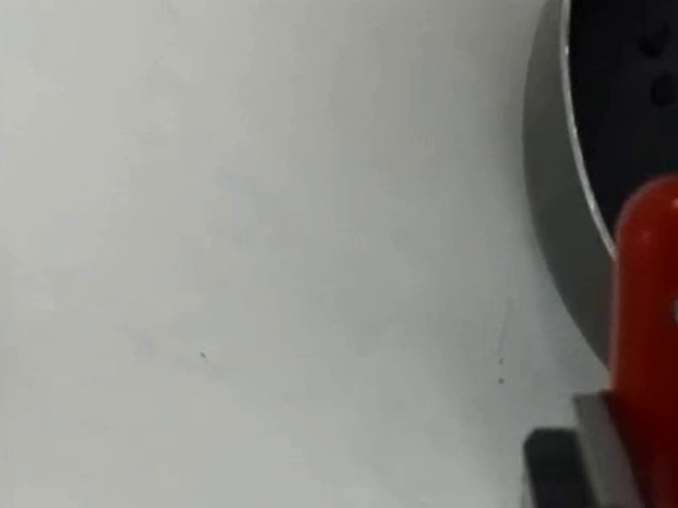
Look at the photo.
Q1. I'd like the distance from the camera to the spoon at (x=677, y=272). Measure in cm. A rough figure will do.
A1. Somewhere near 15 cm.

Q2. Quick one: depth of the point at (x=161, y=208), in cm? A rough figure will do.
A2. The point at (x=161, y=208) sits about 41 cm away.

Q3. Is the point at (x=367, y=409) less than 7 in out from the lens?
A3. No

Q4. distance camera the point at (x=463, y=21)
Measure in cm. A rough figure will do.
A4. 42 cm.

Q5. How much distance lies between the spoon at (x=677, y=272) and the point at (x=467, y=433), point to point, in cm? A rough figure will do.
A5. ~24 cm

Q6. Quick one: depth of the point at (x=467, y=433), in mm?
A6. It's 387 mm away.

